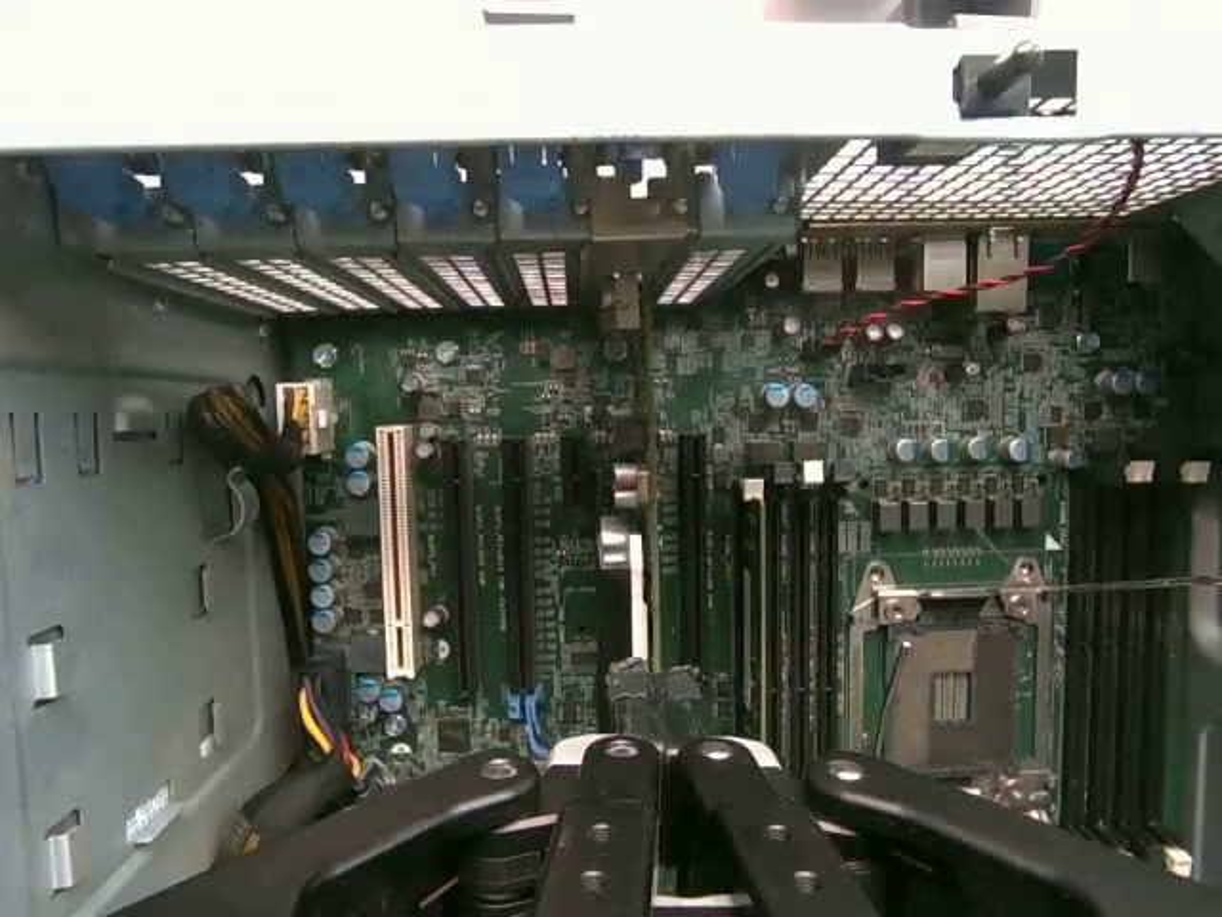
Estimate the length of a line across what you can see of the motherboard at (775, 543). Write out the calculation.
Real span ≈ 30.3 cm
Opposite edges: (312, 552), (1150, 536)
Span in pixels = √((1150 − 312)² + (552 − 536)²) = 838 px
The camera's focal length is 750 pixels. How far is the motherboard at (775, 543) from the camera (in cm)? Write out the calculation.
Depth = focal length × real span ÷ span in pixels = 750 × 30.3 ÷ 838 = 27.1 cm
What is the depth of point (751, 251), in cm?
17.1
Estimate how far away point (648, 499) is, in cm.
19.3
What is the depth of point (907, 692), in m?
0.275
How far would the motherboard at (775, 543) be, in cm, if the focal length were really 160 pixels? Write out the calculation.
Depth = focal length × real span ÷ span in pixels = 160 × 30.3 ÷ 838 = 5.8 cm
